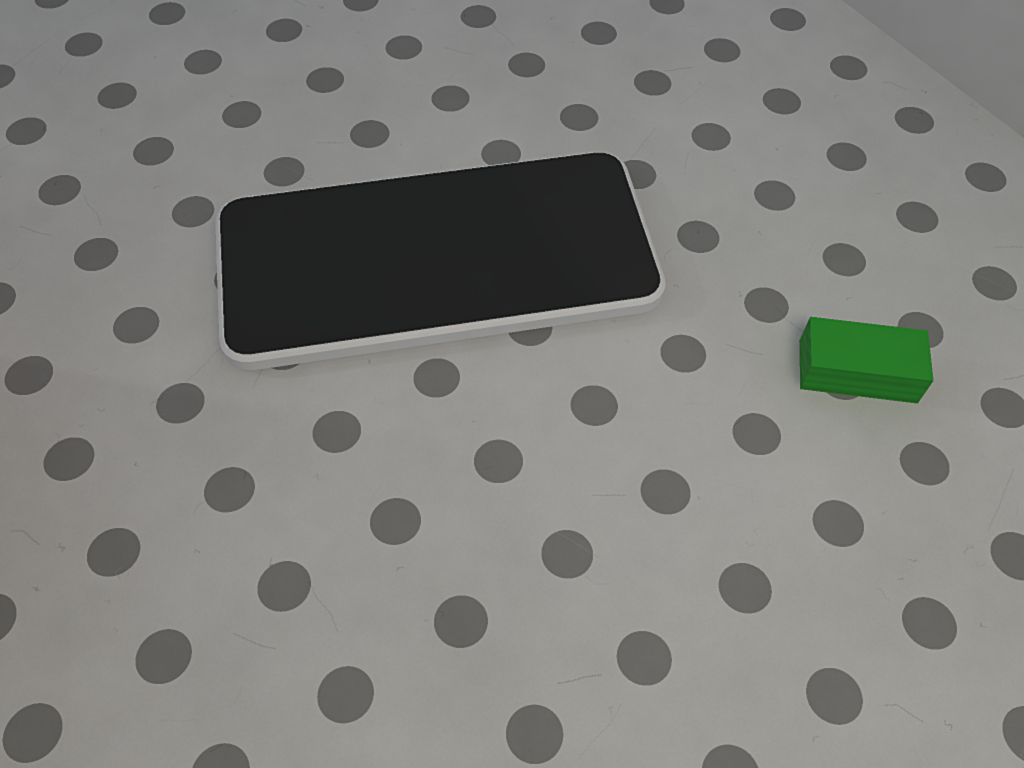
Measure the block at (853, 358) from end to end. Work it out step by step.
Physical span ≈ 4.2 cm
Endpoints: (799, 352), (931, 367)
Span in the image = √((931 − 799)² + (367 − 352)²) = 133 px
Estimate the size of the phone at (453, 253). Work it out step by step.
Physical span ≈ 15.5 cm
Endpoints: (218, 287), (646, 226)
Span in the image = √((646 − 218)² + (287 − 226)²) = 432 px
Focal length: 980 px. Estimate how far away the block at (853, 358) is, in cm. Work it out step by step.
Depth = focal length × physical span ÷ span in the image = 980 × 4.2 ÷ 133 = 30.9 cm
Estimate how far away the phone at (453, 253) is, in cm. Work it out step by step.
Depth = focal length × physical span ÷ span in the image = 980 × 15.5 ÷ 432 = 35.2 cm
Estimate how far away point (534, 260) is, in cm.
35.0
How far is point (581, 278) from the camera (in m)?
0.346
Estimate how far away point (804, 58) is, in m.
0.423
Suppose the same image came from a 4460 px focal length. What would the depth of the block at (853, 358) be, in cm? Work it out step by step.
Depth = focal length × physical span ÷ span in the image = 4460 × 4.2 ÷ 133 = 140.8 cm
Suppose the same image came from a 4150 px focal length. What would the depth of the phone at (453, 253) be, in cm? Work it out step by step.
Depth = focal length × physical span ÷ span in the image = 4150 × 15.5 ÷ 432 = 148.9 cm
